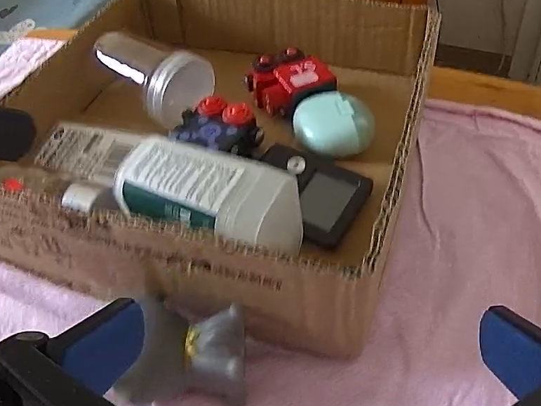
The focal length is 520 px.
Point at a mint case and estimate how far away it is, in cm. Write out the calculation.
Location: (333, 123)
Edge pixels: (294, 111), (373, 138)
Size in pixels = sqrt((373 - 294)**2 + (138 - 111)**2) = 83 px
Physical size ~ 5.4 cm
Depth = focal length * physical size / size in pixels = 520 * 5.4 / 83 = 33.8 cm
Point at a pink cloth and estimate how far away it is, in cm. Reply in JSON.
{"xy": [500, 210], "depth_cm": 32.4}
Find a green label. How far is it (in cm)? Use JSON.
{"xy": [212, 189], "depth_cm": 23.1}
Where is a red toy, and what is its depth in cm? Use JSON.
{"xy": [293, 80], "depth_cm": 35.1}
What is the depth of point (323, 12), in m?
0.390
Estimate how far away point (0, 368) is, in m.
0.076
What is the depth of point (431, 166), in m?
0.354
